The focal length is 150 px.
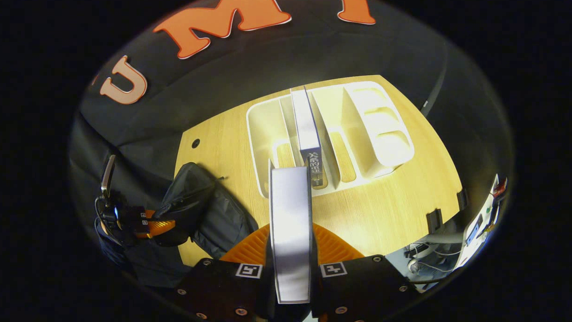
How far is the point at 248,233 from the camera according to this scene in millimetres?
352

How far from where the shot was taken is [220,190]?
421 mm

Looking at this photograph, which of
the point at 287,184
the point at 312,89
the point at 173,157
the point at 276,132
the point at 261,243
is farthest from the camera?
the point at 173,157

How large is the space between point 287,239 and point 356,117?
31.0 cm

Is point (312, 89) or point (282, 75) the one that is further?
point (282, 75)

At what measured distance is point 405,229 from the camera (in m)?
0.265

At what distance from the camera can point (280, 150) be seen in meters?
0.475

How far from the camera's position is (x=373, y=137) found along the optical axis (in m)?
0.263

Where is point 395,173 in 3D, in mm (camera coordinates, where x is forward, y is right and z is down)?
(338, 308, 38)

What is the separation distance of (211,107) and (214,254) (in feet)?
2.186

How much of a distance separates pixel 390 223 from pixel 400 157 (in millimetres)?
204

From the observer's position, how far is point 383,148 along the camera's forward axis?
0.841 ft

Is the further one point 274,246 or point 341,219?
point 341,219

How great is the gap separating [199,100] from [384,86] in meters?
0.802

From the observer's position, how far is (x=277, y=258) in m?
0.096

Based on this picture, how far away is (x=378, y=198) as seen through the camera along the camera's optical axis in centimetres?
32.9

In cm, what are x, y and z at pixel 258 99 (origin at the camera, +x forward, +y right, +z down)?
(60.2, -12.1, -30.9)

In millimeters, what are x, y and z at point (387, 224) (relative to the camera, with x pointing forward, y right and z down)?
(292, 266, 185)

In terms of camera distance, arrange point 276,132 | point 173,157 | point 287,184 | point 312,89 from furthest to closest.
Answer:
1. point 173,157
2. point 276,132
3. point 312,89
4. point 287,184

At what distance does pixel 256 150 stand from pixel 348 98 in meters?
0.263

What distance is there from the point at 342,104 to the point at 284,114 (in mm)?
161

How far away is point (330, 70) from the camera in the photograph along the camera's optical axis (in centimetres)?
46.9

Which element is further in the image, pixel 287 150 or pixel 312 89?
pixel 287 150
